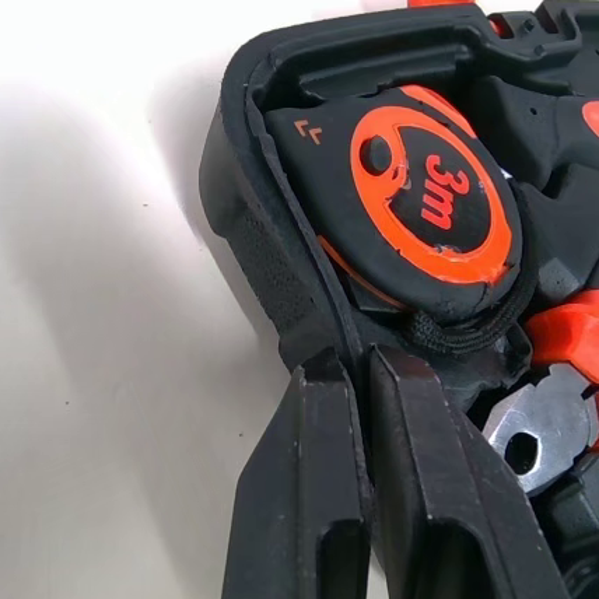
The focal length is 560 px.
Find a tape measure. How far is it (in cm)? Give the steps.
Pixel: (409, 203)
Endpoints: (354, 98), (468, 315)
Apparent size = √((468 − 354)² + (315 − 98)²) = 245 px
True size ≈ 5.1 cm
Depth = focal length × true size ÷ apparent size = 560 × 5.1 ÷ 245 = 11.7 cm
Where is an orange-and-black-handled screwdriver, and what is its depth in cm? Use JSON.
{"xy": [536, 133], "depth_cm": 14.3}
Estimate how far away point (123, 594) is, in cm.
9.3
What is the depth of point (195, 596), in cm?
9.7
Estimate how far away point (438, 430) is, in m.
0.071
